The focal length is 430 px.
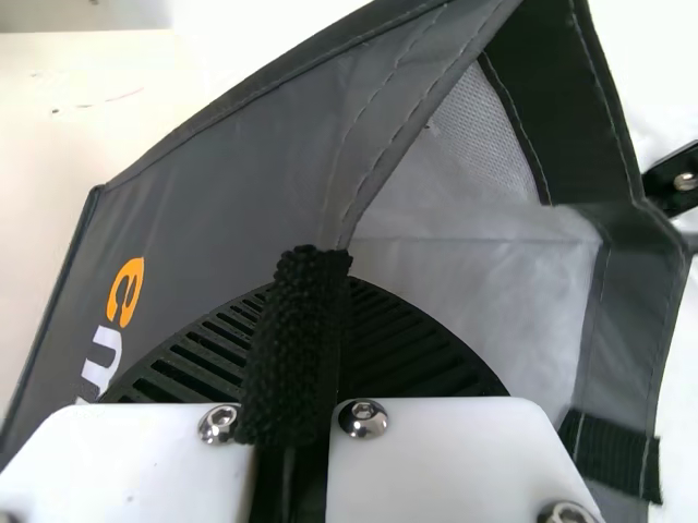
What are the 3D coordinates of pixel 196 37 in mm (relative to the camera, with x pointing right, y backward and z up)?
(-234, -648, 341)

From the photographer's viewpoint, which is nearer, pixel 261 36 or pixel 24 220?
pixel 24 220

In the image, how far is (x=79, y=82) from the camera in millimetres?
573

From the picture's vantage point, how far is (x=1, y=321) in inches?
16.50

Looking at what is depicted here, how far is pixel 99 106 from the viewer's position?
22.54 inches

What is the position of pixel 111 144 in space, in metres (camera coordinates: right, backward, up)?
(-0.313, -0.559, 0.154)

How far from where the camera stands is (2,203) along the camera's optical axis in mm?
461

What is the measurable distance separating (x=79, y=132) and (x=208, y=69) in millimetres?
217

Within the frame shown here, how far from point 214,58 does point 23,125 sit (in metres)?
0.27

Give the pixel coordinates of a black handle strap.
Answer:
(298, 338)

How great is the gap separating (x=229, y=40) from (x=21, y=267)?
392 mm

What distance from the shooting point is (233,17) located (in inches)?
22.55

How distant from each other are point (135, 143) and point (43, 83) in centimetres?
13.0

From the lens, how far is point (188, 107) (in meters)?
0.64

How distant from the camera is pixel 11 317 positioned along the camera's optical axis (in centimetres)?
42.4

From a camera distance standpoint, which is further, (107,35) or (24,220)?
(107,35)

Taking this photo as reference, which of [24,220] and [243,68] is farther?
[243,68]

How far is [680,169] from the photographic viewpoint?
0.30 m
